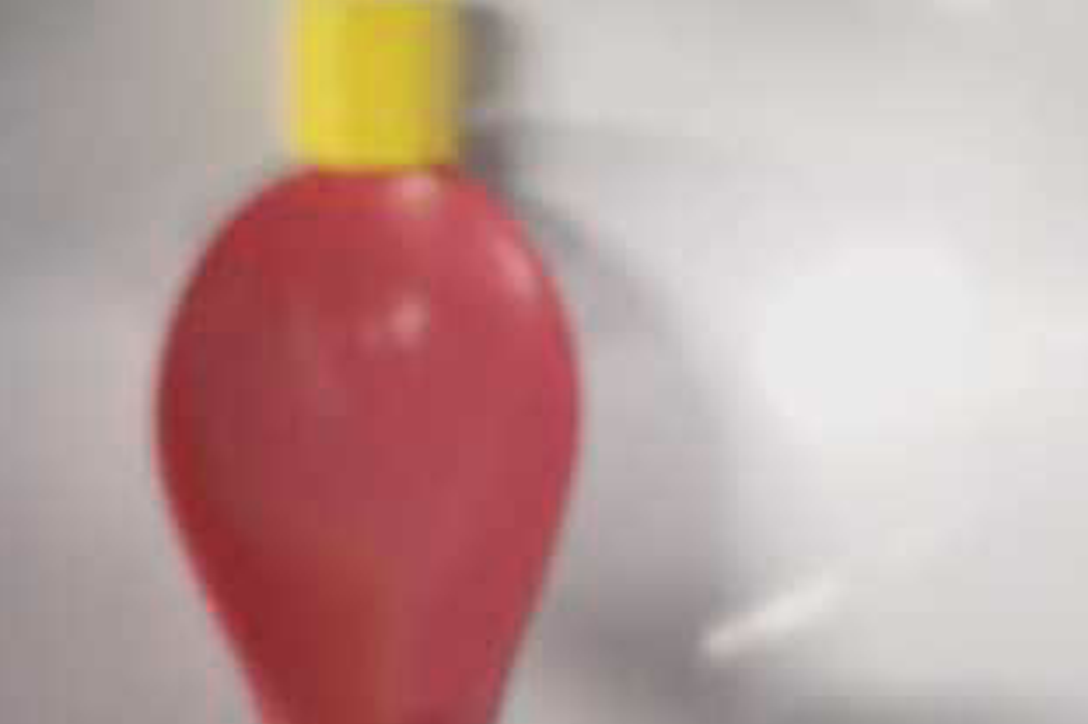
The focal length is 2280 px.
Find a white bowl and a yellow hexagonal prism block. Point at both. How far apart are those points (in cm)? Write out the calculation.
White bowl: at (1061, 529), depth ≈ 20.9 cm
Yellow hexagonal prism block: at (372, 78), depth ≈ 20.3 cm
Difference across the image ≈ 7.5 cm
Depth difference = 20.9 - 20.3 = 0.6 cm
Total distance = sqrt(difference across the image^2 + depth difference^2) = sqrt(7.5^2 + 0.6^2) = 7.5 cm
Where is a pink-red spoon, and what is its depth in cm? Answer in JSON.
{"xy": [362, 424], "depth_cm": 18.6}
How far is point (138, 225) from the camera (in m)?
0.22
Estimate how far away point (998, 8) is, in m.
0.21
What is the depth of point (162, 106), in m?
0.22
